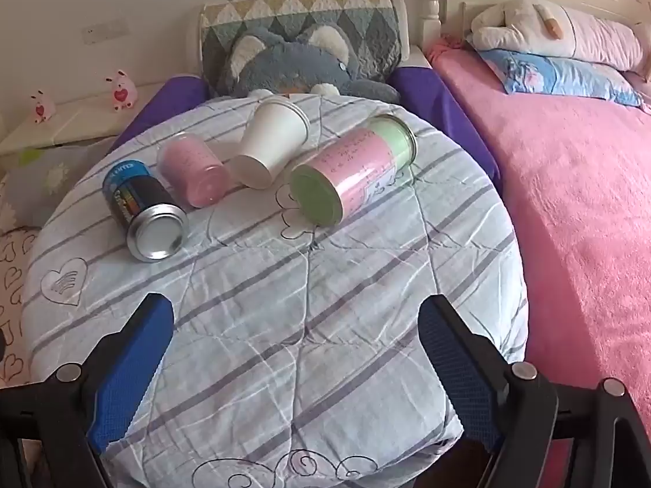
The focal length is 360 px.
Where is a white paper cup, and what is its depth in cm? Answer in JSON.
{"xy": [277, 130], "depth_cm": 40.2}
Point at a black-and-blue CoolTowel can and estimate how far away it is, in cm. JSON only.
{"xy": [154, 224], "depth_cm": 30.9}
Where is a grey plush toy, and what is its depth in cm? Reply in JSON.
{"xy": [264, 64], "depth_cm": 101.1}
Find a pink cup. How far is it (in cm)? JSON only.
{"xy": [193, 170], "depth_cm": 36.3}
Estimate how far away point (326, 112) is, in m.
0.526
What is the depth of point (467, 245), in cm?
31.0
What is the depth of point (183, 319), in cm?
28.3
